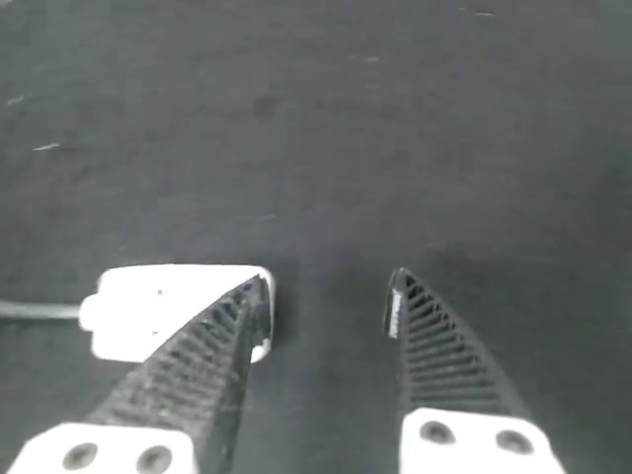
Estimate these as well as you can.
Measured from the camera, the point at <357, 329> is one hundred fifty-four millimetres away.
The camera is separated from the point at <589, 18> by one hundred seventy-one millimetres.
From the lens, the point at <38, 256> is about one hundred sixty millimetres away.
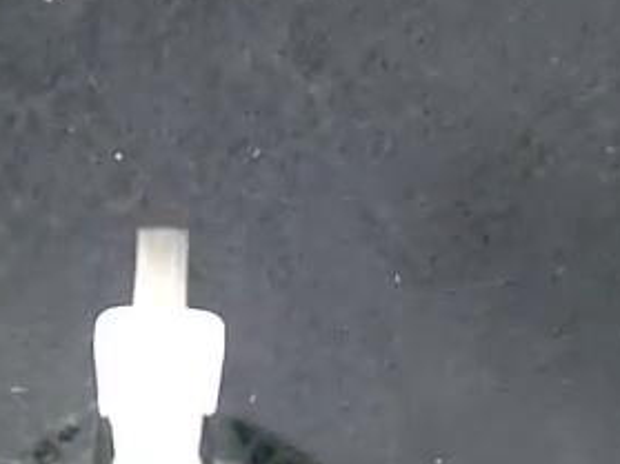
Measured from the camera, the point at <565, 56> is two hundred one millimetres away.
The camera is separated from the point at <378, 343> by two hundred seventeen millimetres.
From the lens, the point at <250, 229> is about two hundred six millimetres away.
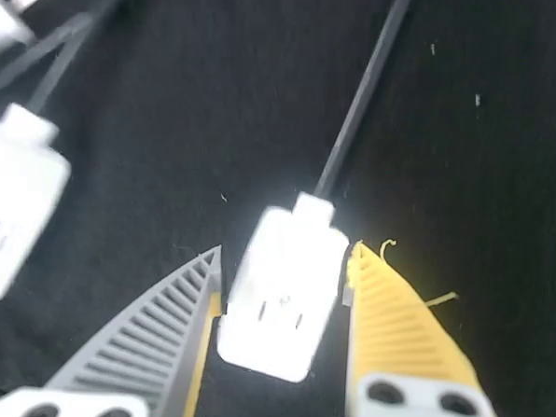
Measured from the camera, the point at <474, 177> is one hundred forty-nine millimetres away.
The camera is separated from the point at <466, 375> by eighty-two millimetres.
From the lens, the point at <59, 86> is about one hundred thirty-one millimetres away.
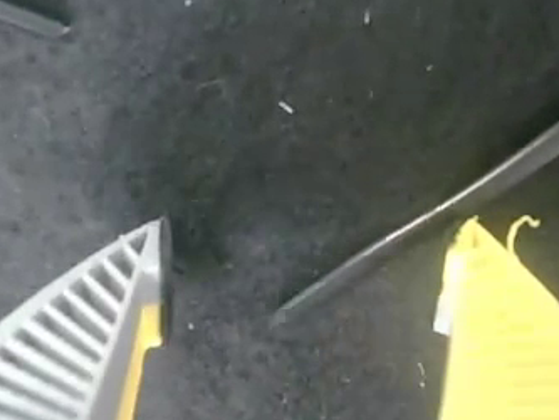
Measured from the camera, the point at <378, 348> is one hundred thirty-seven millimetres away.
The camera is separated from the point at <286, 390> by one hundred thirty-nine millimetres.
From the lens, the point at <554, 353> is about ninety-seven millimetres away.
